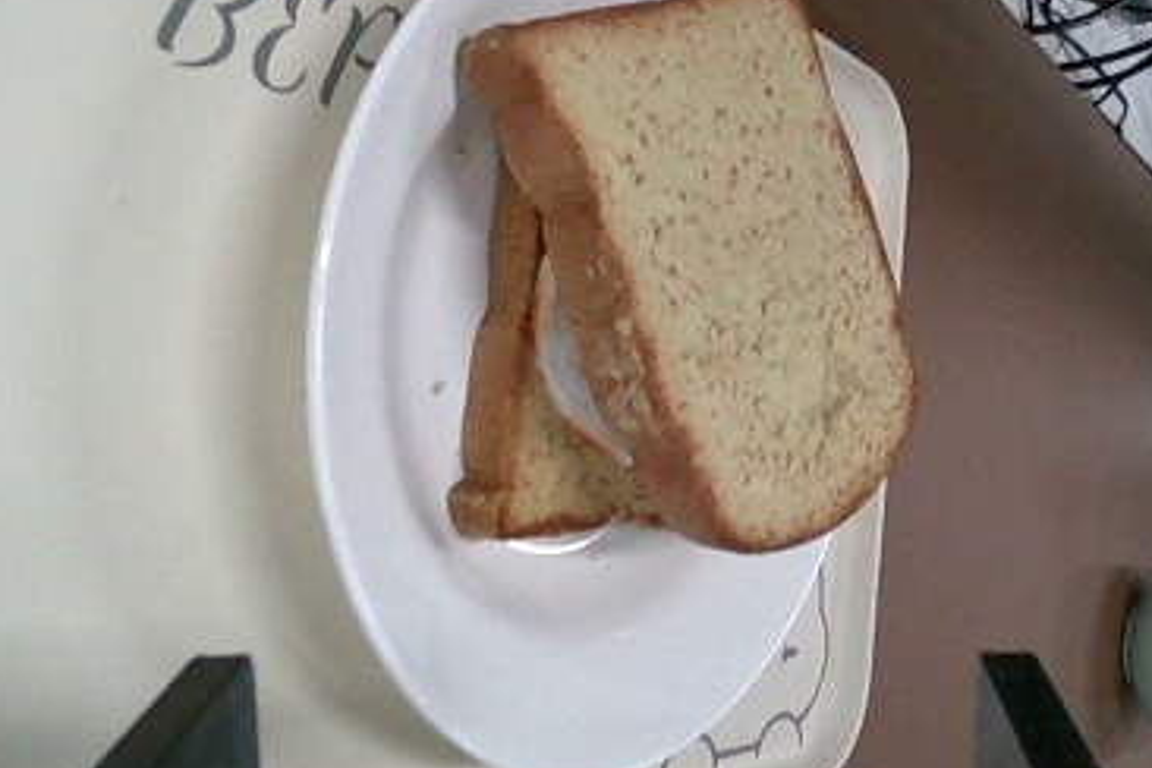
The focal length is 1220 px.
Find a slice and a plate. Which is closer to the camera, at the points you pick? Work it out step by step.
Slice: at (668, 127), depth ≈ 28.6 cm
Plate: at (577, 662), depth ≈ 33.3 cm
Comparison: 28.6 < 33.3
Closer: slice
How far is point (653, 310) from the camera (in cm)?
27.6
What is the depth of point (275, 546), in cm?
25.9
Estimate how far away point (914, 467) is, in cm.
52.1
